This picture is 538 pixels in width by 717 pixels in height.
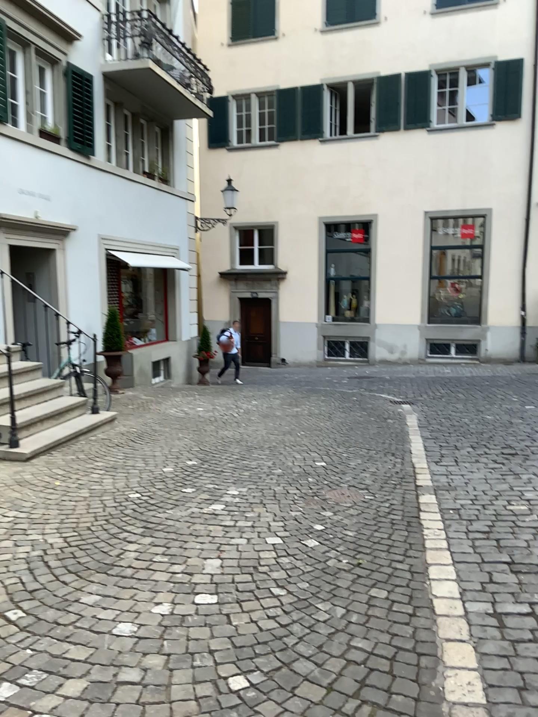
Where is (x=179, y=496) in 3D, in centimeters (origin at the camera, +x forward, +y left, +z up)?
(459, 70, -107)

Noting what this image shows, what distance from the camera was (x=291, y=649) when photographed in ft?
8.29

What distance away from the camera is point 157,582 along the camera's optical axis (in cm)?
312

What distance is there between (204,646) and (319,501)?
207 centimetres

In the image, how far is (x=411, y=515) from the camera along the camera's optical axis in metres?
4.19

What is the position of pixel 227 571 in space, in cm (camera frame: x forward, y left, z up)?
(326, 24, -118)

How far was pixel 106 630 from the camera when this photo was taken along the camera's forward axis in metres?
2.65

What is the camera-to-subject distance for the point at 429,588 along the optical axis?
3086 mm

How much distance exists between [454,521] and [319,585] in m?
1.37

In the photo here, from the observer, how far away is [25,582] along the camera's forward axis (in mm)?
3115

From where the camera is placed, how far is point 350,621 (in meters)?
2.76

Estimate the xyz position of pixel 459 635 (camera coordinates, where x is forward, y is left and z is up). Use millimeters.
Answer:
(2631, -838, -1236)

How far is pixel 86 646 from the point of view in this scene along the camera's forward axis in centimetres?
252

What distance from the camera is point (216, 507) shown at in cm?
435
